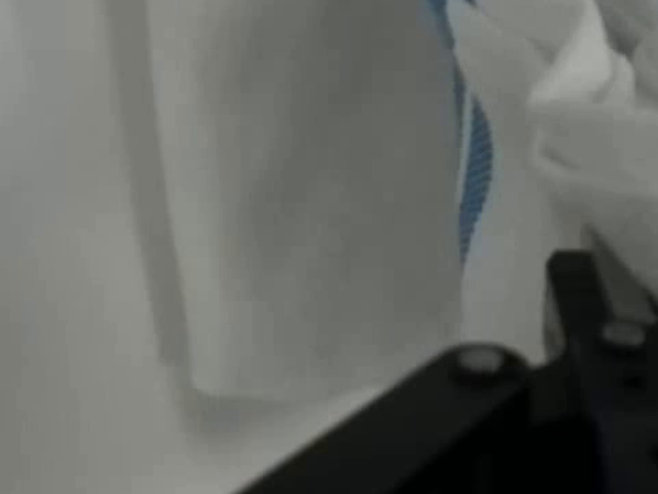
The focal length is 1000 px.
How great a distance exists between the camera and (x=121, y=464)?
32.7cm

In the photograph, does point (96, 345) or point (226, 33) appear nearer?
point (226, 33)

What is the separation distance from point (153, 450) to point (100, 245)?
0.083 metres

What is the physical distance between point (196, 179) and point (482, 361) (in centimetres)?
14.9

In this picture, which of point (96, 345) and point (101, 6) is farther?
point (96, 345)

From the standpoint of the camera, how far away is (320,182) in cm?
26.4

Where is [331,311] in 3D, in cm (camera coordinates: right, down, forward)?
(0.1, 1.8, 28.8)

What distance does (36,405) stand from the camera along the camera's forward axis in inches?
11.83

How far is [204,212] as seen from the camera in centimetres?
26.1

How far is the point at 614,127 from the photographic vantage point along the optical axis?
0.142 metres

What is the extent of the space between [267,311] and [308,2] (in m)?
0.089

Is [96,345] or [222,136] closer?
[222,136]

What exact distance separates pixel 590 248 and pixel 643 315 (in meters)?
0.018

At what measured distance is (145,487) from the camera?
336mm

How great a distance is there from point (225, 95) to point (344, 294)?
0.235ft

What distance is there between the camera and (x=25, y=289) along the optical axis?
0.276 meters

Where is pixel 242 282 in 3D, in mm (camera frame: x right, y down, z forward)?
(-22, 9, 274)

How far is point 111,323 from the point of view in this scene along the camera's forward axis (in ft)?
0.964

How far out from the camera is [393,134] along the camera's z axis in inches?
10.36

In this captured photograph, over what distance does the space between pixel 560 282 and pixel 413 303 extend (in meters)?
0.147

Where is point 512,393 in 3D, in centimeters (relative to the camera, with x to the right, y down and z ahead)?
(2.1, 1.7, 11.4)
